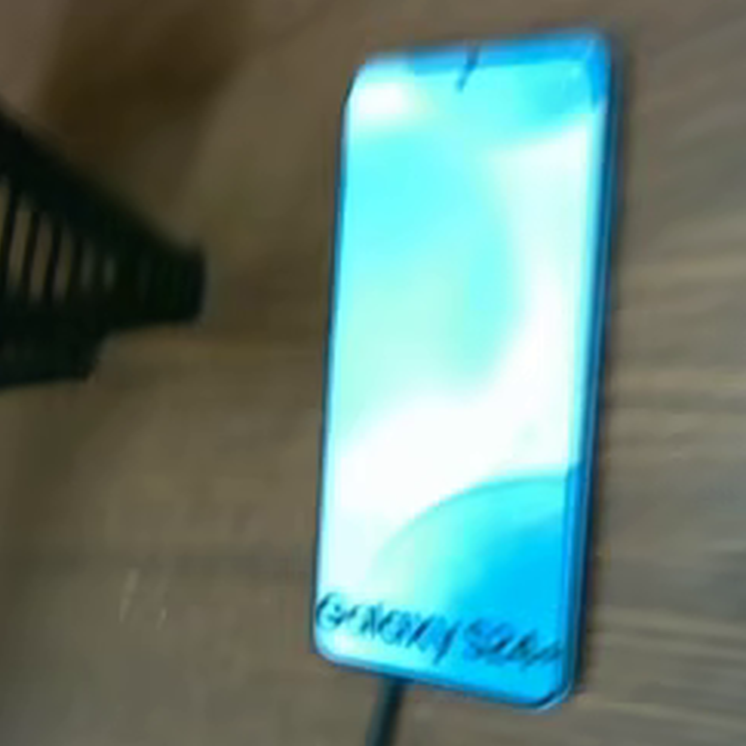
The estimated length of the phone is 0.160 m.
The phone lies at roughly 0.242 m from the camera.
